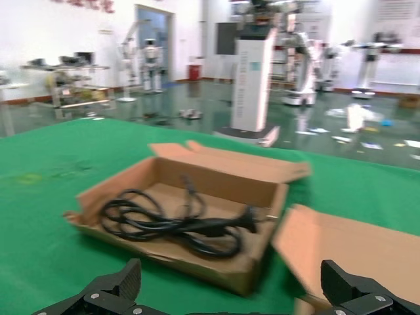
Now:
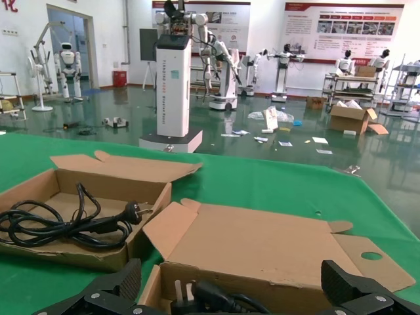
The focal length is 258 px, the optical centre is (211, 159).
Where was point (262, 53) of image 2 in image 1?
[345, 44]
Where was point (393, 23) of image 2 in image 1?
out of view
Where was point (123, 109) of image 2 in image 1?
[196, 101]
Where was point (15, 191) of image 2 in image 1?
[121, 178]
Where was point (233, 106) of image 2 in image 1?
[311, 102]
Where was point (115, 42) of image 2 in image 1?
[193, 37]
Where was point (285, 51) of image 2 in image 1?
[374, 41]
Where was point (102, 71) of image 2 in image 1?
[179, 65]
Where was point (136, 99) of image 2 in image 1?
[208, 92]
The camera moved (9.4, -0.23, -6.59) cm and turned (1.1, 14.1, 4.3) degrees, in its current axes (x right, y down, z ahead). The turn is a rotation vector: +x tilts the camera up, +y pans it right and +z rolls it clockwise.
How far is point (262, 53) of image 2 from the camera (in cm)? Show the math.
Same point in image 1: (345, 44)
Lens distortion: small
Corrected for the turn = (345, 44) rotated by (-1.1, -14.1, -4.3) degrees = (264, 53)
Parallax in x = 264 - 262 = 2 px, too small to triangulate
Estimated depth ~ 658.5 cm
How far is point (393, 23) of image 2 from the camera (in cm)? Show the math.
Same point in image 1: out of view, so can't triangulate
Estimated depth ~ 589.9 cm
